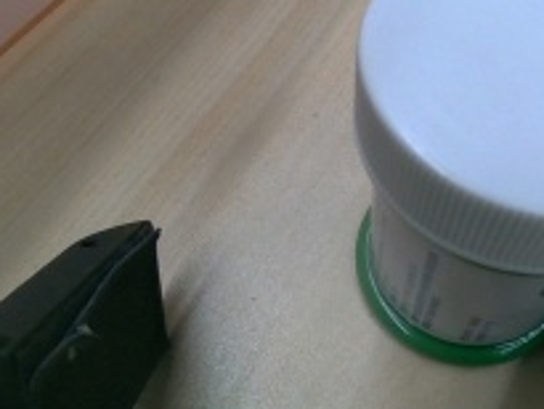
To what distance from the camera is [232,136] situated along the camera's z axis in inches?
4.79

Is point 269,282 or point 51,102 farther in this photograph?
point 51,102

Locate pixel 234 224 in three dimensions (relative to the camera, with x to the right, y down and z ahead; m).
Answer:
(-0.007, 0.004, 0.112)

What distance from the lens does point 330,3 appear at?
0.139 m

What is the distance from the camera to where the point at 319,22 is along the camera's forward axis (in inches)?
5.37

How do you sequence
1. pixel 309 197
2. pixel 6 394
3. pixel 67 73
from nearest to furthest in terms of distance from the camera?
pixel 6 394
pixel 309 197
pixel 67 73

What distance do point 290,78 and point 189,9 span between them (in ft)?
0.107

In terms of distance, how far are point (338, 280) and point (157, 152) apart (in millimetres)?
46

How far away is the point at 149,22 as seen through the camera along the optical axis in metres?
0.140

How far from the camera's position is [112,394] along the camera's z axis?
75 millimetres

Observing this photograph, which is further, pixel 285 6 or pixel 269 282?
pixel 285 6

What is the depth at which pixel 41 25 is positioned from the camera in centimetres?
14.2

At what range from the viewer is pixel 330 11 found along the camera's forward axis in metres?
0.138

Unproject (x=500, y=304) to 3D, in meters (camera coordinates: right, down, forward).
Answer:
(0.030, 0.013, 0.073)

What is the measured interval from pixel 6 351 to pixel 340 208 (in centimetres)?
6.7

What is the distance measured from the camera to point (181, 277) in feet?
0.353

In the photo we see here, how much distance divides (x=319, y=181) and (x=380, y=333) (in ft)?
0.107

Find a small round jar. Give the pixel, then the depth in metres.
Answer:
(529, 160), 0.050 metres
